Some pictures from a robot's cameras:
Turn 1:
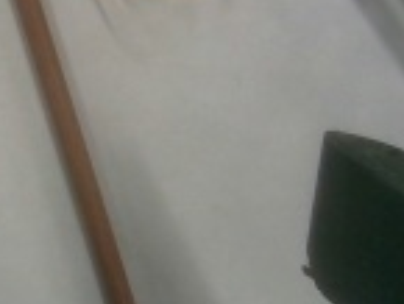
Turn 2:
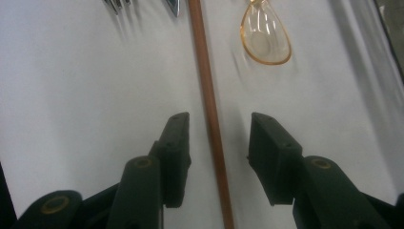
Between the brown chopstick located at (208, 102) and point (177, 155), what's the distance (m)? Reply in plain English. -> Estimated: 0.060 m.
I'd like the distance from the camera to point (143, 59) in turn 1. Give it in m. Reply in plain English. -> Around 0.167 m.
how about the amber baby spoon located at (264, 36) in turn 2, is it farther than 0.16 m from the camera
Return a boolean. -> False
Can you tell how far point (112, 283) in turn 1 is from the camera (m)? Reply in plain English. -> I'd estimate 0.152 m.
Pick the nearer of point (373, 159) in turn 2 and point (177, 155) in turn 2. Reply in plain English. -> I'd say point (177, 155) in turn 2.
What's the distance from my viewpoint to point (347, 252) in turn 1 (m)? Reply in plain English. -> Point (347, 252) in turn 1 sits about 0.098 m away.
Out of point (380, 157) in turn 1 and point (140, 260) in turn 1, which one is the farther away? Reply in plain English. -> Point (140, 260) in turn 1, it's more distant.
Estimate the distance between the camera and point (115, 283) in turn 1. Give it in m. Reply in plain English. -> Around 0.152 m.
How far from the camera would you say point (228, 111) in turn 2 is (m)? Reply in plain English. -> It's about 0.124 m away.
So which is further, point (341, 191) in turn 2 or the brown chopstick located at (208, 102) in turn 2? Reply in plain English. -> The brown chopstick located at (208, 102) in turn 2 is further away.
